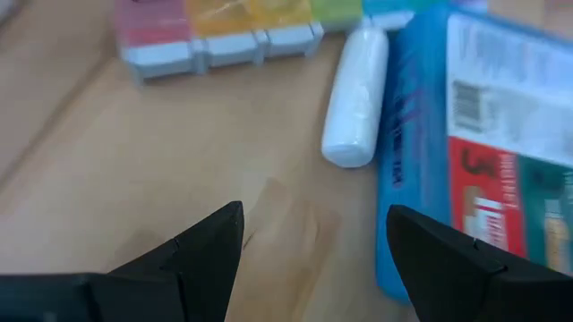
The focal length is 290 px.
> As seen in the frame, should the white bottle near column 354, row 107 be carried up or down to reach the blue first-aid box near column 458, row 46?
A) down
B) up
B
> The blue first-aid box near column 458, row 46 is fixed in place; which horizontal direction should the white bottle near column 354, row 107 be shifted to reach it?
A) right
B) left
A
